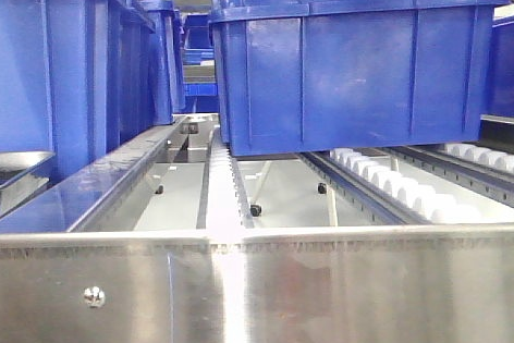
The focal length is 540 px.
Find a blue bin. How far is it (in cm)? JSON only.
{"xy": [316, 75], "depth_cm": 66.9}
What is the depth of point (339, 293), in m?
0.22
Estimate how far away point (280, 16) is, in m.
0.64
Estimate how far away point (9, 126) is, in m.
0.47
